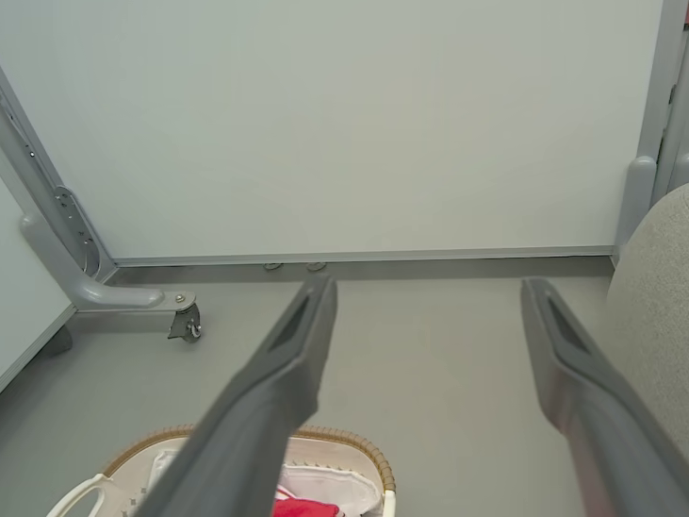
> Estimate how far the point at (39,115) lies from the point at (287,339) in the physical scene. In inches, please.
Somewhere around 35.1 inches.
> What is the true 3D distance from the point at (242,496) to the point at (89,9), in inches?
It's about 31.4 inches.
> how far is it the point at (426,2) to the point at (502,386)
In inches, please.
Approximately 20.8 inches.
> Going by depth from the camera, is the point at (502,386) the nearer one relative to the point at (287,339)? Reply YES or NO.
NO.
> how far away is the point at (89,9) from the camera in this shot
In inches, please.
About 26.8 inches.
